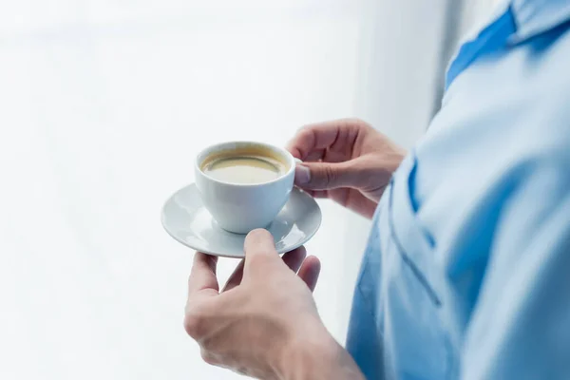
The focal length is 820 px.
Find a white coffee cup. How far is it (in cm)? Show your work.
Pixel: (244, 197)
Endpoints: (199, 193), (292, 188)
Span in the image = sqrt((292 - 199)^2 + (193 - 188)^2) = 93 px
True span ≈ 7.9 cm
Depth = focal length * true span / span in the image = 820 * 7.9 / 93 = 69.7 cm
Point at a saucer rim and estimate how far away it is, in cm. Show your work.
Pixel: (240, 256)
Endpoints: (161, 222), (318, 228)
Span in the image = sqrt((318 - 161)^2 + (228 - 222)^2) = 157 px
True span ≈ 13.6 cm
Depth = focal length * true span / span in the image = 820 * 13.6 / 157 = 71.0 cm
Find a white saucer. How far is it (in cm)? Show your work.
Pixel: (231, 244)
Endpoints: (162, 223), (318, 225)
Span in the image = sqrt((318 - 162)^2 + (225 - 223)^2) = 156 px
True span ≈ 14.1 cm
Depth = focal length * true span / span in the image = 820 * 14.1 / 156 = 74.1 cm
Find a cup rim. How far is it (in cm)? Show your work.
Pixel: (245, 142)
Endpoints: (194, 161), (295, 162)
Span in the image = sqrt((295 - 194)^2 + (162 - 161)^2) = 101 px
True span ≈ 9.0 cm
Depth = focal length * true span / span in the image = 820 * 9.0 / 101 = 73.1 cm
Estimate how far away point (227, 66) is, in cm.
85.8
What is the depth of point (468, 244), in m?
0.532
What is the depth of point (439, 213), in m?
0.558
